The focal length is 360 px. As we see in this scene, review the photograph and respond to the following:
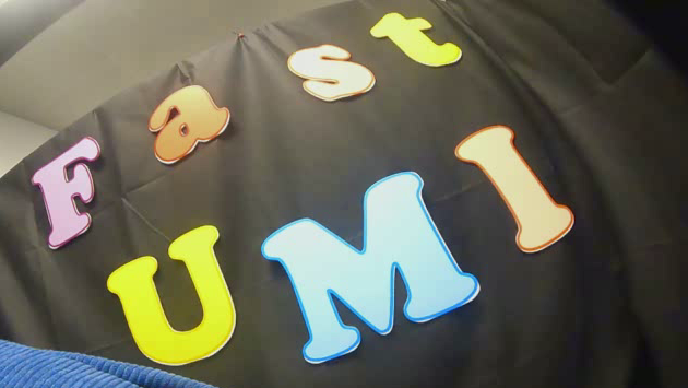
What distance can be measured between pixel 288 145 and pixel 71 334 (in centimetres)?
76.8

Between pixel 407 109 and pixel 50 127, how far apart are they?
2661 mm

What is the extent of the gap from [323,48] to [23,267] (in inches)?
43.53

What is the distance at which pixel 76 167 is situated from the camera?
2.656 ft

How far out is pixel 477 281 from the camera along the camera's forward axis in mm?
606

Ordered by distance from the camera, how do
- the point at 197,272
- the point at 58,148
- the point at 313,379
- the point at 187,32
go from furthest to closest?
the point at 187,32, the point at 58,148, the point at 197,272, the point at 313,379

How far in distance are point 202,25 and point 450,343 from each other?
2.423m

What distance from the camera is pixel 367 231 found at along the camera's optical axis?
0.655 meters

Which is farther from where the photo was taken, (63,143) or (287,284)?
(63,143)

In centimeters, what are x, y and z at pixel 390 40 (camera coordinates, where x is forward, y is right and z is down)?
(87.7, 16.7, -47.3)

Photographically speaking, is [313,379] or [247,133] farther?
[247,133]

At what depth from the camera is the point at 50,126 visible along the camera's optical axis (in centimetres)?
200.0

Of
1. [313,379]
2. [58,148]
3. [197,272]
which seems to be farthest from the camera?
[58,148]

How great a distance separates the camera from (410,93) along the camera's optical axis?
2.606ft

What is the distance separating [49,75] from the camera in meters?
1.612

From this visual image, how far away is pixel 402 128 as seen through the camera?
0.752m

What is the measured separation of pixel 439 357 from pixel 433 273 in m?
0.167

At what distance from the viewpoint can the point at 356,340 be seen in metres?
0.566

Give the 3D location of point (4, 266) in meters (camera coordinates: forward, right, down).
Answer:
(0.648, -0.971, 0.181)

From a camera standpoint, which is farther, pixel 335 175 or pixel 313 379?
pixel 335 175

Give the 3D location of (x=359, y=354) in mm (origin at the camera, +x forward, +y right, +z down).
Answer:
(555, 44, 306)

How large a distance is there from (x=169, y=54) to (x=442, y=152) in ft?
7.181

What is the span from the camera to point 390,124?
0.760 metres
